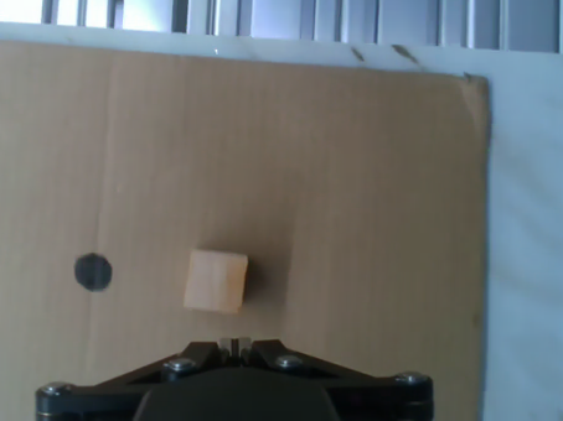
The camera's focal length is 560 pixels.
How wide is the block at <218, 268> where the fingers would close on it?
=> roughly 0.030 m
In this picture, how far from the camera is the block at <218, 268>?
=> roughly 0.297 m
